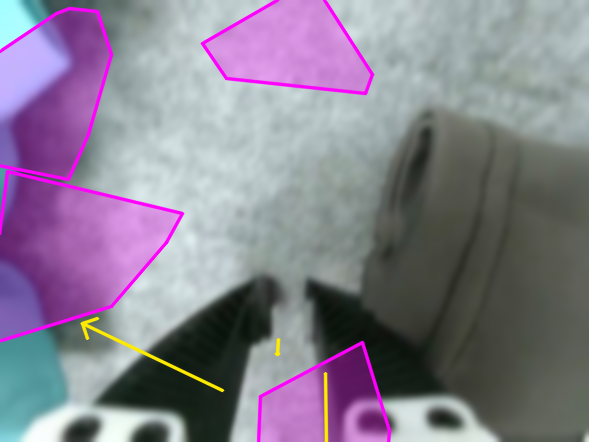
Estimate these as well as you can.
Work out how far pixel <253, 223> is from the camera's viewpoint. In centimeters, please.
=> 11
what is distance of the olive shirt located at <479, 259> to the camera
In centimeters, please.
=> 9
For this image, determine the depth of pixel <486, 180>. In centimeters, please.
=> 9
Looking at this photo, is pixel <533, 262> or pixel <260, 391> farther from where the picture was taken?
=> pixel <260, 391>
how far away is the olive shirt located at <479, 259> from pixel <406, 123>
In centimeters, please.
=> 4
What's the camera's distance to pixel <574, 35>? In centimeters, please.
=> 9
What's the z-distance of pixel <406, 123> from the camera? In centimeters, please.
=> 10
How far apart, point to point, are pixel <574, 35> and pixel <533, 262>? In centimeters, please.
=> 5
